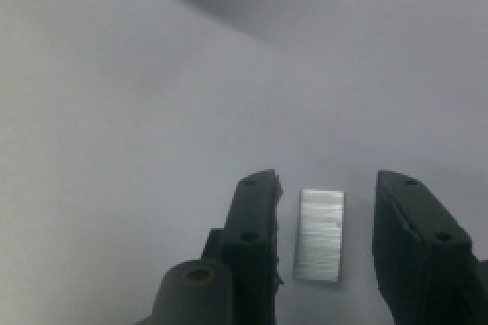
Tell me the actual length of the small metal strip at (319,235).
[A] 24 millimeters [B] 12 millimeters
A
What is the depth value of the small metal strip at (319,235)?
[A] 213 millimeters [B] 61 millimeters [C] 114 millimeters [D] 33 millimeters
C
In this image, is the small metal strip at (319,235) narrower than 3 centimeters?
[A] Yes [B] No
A
